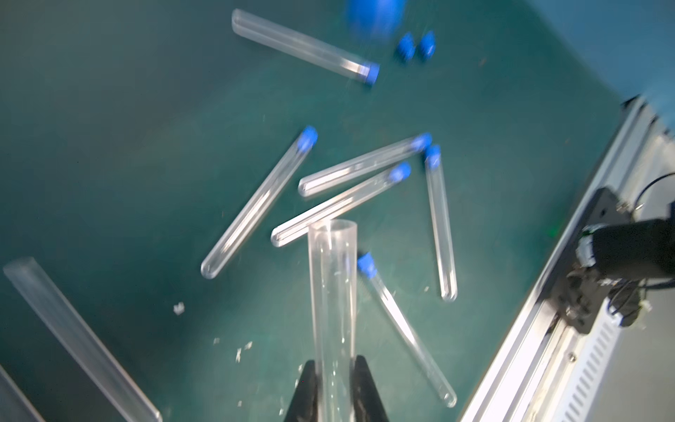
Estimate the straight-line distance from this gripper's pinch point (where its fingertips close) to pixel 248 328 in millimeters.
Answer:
133

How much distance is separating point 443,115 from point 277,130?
0.666 ft

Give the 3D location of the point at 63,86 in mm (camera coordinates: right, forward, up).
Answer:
(-226, 197, 106)

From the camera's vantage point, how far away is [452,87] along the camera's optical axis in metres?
0.30

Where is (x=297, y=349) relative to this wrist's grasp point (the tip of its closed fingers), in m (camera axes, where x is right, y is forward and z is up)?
(-0.032, 0.112, -0.054)

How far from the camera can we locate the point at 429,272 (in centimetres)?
25.2

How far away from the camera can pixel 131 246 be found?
19.0 centimetres

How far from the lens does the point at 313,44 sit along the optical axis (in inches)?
10.30

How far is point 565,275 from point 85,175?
0.50 m

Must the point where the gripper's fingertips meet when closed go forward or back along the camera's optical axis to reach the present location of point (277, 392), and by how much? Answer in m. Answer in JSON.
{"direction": "forward", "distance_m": 0.103}

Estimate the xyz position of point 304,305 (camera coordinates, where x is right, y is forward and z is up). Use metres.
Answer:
(-0.027, 0.215, -0.071)

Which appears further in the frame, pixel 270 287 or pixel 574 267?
pixel 574 267

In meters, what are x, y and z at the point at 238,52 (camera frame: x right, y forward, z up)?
(-0.097, 0.239, 0.160)

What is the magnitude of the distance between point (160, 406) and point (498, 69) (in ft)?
1.68

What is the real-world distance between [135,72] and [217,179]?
115 mm

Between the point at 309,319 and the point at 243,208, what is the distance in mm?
112

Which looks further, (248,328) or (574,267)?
(574,267)

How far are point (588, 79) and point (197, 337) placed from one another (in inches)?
24.69

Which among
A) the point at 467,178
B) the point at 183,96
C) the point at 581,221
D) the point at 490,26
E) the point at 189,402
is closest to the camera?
the point at 189,402

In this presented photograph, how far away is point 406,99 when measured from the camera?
281mm

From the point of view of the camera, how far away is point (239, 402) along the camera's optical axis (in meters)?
0.19

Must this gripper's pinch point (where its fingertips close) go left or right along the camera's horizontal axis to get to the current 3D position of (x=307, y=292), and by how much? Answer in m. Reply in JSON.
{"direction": "left", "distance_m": 0.025}

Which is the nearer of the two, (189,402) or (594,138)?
(189,402)

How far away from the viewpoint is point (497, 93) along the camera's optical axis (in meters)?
0.32

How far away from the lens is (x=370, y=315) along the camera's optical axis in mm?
228

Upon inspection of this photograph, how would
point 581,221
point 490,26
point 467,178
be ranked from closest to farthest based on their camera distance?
point 467,178
point 581,221
point 490,26

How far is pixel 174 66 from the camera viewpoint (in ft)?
0.73
